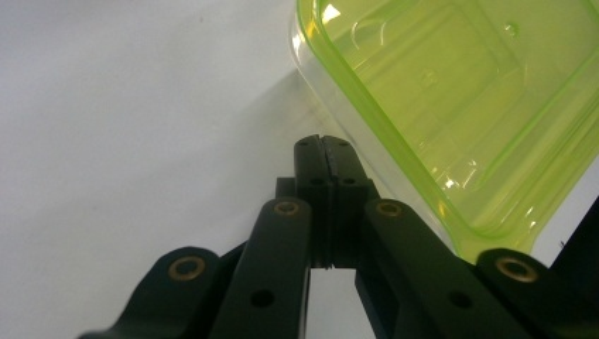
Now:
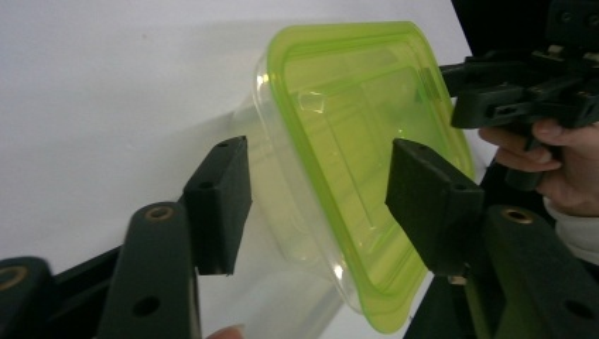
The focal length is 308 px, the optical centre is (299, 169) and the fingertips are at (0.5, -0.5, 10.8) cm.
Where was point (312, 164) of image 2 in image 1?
[375, 114]
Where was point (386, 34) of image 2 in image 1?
out of view
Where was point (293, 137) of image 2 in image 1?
[346, 93]
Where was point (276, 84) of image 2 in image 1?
[314, 37]
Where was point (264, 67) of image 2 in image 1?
[297, 24]
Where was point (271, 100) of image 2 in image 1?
[314, 58]
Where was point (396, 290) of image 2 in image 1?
[508, 230]
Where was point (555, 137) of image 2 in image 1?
out of view
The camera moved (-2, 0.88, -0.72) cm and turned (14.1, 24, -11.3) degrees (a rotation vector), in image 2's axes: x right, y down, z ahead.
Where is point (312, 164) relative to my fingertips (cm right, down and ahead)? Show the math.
Match in image 1: (375, 114)
Lens distortion: small
Corrected for the turn = (375, 114) rotated by (-14.1, -24, 11.3) degrees = (246, 194)
Parallax in x = 246 - 312 = -66 px
Pixels from centre = 246 - 299 = -53 px
Depth = (focal length * move right - pixels from centre * move ahead) / parallax = (308 * (-2) - (-53) * (-0.72)) / (-66) = (-616 - 38.16) / (-66) = -654.16 / (-66) = 9.9 cm
Right of the camera = (x - centre x) * depth / focal length = (312 - 299) * 9.9 / 308 = 0.4 cm
Down from the camera = (y - centre y) * depth / focal length = (164 - 169) * 9.9 / 308 = -0.2 cm
Offset = (right, down, depth) - fingertips = (0.4, -0.2, 9.9) - (0.5, -0.5, 10.8) = (-0.1, 0.3, -0.9) cm
Is that point where the fingertips would close? yes
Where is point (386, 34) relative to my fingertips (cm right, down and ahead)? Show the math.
Match in image 1: out of view, so can't triangulate
Depth by eye ≈ 15.7 cm
Right of the camera = (x - centre x) * depth / focal length = (386 - 299) * 15.7 / 308 = 4.4 cm
Down from the camera = (y - centre y) * depth / focal length = (34 - 169) * 15.7 / 308 = -6.9 cm
Offset = (right, down, depth) - fingertips = (4.4, -6.9, 15.7) - (0.5, -0.5, 10.8) = (3.9, -6.4, 4.9) cm
Is that point where the fingertips would close? no
